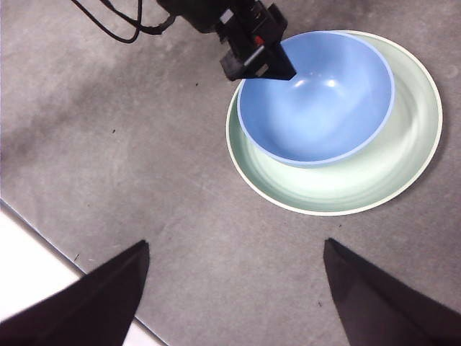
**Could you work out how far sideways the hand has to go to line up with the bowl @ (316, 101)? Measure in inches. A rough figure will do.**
For the bowl @ (316, 101): 3 inches right.

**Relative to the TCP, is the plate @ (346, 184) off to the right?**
Yes.

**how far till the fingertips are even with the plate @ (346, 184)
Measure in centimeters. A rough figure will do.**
Roughly 18 centimeters.

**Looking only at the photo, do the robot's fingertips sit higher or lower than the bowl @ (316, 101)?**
The robot's fingertips are lower in the photo.

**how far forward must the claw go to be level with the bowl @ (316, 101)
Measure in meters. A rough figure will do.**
0.25 meters along the approach axis.

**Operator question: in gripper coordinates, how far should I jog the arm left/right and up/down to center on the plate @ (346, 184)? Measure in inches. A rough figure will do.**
Shift 4 inches right and 2 inches down.

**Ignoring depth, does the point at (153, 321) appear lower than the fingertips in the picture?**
Yes.

